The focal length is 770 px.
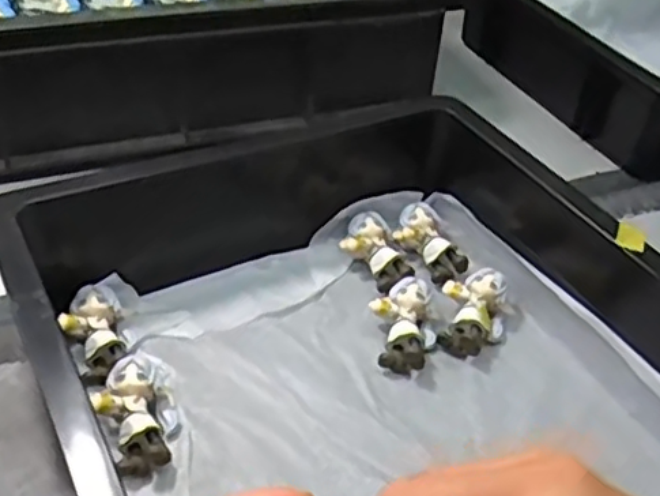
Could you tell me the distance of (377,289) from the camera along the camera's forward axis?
490 millimetres

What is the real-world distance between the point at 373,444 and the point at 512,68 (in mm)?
428

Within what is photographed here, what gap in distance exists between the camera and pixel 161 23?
1.754ft

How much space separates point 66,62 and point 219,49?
0.11 m

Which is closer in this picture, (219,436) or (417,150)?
(219,436)

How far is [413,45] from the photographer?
2.035ft

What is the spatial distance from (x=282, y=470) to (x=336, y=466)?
0.03 m

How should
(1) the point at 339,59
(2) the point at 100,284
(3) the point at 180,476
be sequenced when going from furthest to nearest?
(1) the point at 339,59
(2) the point at 100,284
(3) the point at 180,476

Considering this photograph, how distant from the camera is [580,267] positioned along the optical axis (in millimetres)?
497

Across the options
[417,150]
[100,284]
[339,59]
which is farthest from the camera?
[339,59]

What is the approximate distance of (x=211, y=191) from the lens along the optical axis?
53.8 cm

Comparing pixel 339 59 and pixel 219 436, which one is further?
pixel 339 59

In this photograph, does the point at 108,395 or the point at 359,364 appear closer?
the point at 108,395

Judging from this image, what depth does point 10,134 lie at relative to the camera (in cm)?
55.4

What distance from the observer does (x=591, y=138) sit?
0.63 metres

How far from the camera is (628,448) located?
412 millimetres

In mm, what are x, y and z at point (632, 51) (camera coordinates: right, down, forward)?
(296, -192, 744)

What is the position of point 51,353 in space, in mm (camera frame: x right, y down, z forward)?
(-119, 45, 331)

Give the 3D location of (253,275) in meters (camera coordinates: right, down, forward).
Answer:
(-0.049, 0.018, 0.501)

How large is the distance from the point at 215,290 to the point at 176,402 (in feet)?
0.30

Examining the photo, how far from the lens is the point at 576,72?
61.2 centimetres

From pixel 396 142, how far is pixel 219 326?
180mm

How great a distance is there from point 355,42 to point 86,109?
0.21 meters
